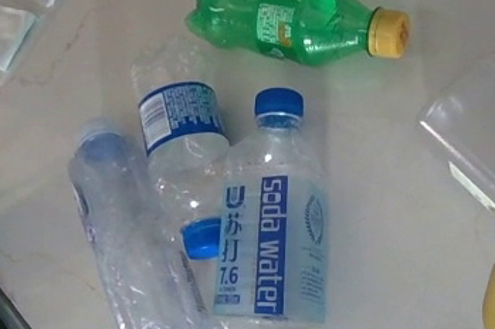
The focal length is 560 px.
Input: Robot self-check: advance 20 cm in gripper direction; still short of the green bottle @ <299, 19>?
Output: Yes.
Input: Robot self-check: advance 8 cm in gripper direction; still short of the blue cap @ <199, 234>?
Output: Yes.
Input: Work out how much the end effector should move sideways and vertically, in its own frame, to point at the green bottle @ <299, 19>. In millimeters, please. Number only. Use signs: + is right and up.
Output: (+41, -51)
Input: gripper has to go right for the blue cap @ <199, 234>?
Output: No.
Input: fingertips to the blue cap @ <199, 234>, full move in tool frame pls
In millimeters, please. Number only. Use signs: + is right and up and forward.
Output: (-22, -165, +198)
